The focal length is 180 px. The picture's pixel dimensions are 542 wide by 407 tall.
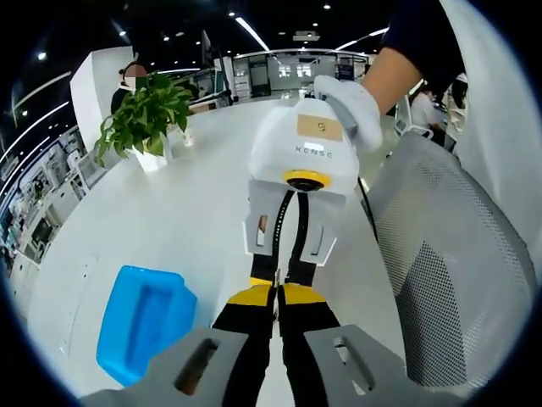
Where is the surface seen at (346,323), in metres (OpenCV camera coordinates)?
(0.082, 0.135, 0.158)

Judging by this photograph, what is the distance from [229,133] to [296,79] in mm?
5654

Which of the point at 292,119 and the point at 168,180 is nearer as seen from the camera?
the point at 292,119

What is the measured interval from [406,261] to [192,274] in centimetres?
31.2

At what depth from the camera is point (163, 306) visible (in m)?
0.184

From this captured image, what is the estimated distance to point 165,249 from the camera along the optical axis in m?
0.266

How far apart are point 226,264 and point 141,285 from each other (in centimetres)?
14.8

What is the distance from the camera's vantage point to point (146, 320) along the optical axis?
6.37 inches

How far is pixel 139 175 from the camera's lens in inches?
21.08

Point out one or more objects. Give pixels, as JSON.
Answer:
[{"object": "mesh office chair", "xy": [449, 271]}]

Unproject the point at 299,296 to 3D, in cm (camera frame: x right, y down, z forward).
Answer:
(1.4, 5.1, 9.0)

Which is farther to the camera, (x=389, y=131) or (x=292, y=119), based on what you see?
(x=389, y=131)

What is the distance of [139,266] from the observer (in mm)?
238

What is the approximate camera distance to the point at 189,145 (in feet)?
2.224

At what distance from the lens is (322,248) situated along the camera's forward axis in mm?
146

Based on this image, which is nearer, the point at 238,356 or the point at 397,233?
the point at 238,356

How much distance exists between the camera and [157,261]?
247 mm

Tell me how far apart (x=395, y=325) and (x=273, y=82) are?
6351mm
